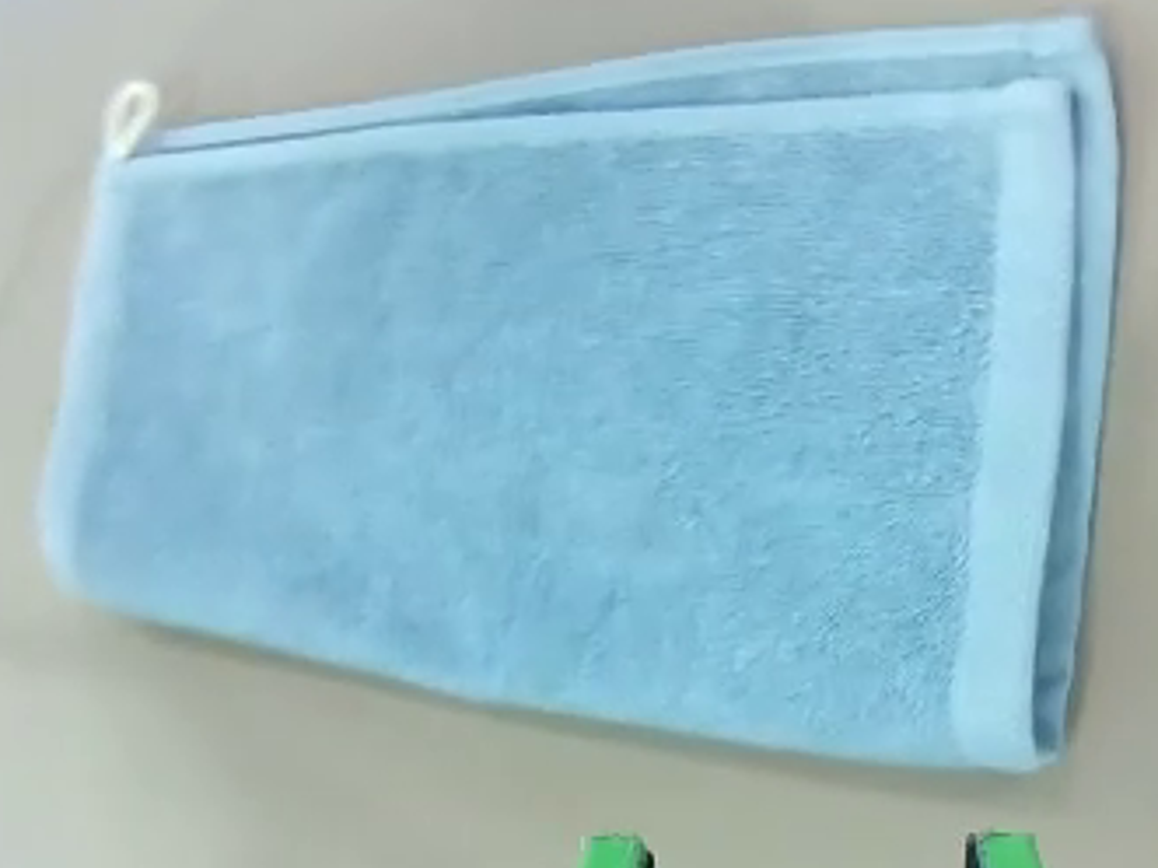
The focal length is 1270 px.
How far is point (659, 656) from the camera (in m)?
0.329
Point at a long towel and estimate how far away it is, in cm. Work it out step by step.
Location: (582, 393)
Edge pixels: (546, 709), (613, 65)
Span in pixels = sqrt((613 - 546)^2 + (709 - 65)^2) = 647 px
Actual span ≈ 17.9 cm
Distance = focal length * actual span / span in pixels = 1270 * 17.9 / 647 = 35.1 cm
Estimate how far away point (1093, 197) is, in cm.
27.2
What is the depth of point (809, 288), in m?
0.302
